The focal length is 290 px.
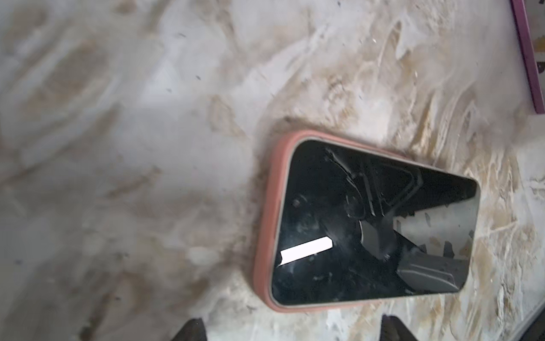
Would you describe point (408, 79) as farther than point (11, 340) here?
Yes

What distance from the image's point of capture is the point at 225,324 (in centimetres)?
12.3

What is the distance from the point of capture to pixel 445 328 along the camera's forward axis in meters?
0.20

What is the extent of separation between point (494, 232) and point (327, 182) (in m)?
0.20

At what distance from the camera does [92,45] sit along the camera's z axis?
98mm

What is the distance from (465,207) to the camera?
17.9 cm

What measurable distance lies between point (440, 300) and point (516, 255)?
128 mm

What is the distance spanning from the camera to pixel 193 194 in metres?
0.11

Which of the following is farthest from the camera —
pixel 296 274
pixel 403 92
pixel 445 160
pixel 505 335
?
pixel 505 335

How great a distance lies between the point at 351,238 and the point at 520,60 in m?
0.25

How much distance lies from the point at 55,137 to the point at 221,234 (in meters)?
0.06

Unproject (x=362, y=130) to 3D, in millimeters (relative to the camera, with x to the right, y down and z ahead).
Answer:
(50, -20, 156)

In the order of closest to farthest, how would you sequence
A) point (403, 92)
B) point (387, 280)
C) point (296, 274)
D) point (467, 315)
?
1. point (296, 274)
2. point (387, 280)
3. point (403, 92)
4. point (467, 315)

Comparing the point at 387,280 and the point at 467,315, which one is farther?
the point at 467,315

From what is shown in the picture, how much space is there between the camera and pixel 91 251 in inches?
3.92

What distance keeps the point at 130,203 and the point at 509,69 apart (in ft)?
1.00

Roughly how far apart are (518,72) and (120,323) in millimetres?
337

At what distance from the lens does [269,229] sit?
0.12 m

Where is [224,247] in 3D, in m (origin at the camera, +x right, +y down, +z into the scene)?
(-0.019, 0.030, 0.121)

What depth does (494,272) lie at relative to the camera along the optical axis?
0.775 ft

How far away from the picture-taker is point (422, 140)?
181 mm

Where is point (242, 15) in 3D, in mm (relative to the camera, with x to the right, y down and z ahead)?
(-12, -60, 121)

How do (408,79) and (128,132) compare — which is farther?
(408,79)
